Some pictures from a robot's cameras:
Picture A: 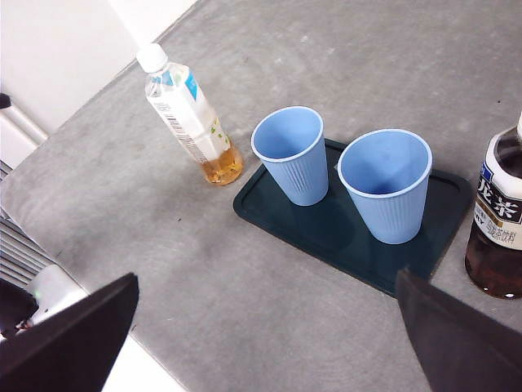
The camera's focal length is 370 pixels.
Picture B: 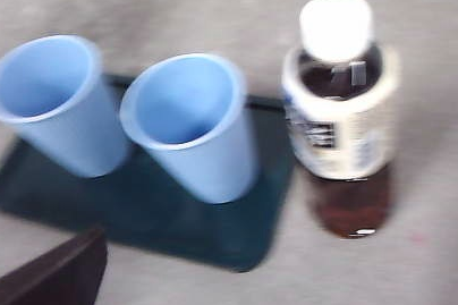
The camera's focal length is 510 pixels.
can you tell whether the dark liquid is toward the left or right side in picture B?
Right
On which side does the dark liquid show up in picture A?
Right
